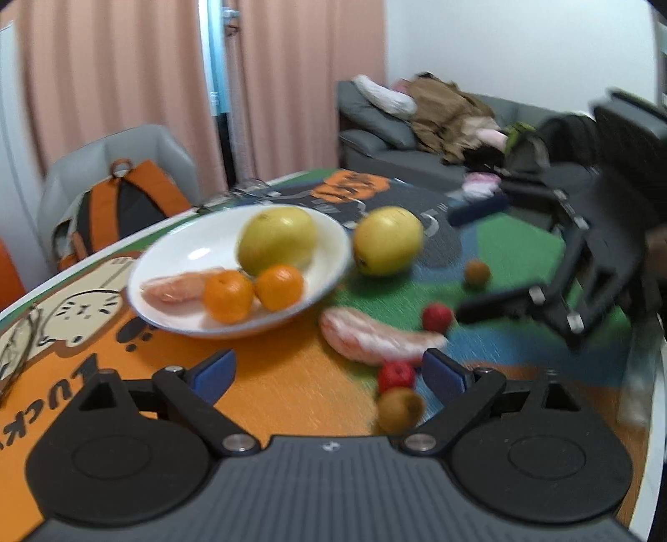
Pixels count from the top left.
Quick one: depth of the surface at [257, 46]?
Approximately 129.3 centimeters.
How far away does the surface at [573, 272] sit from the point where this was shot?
Depth: 12.7 centimeters.
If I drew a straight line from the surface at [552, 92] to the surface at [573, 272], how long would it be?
About 233.9 centimeters apart.
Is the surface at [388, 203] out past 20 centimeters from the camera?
Yes
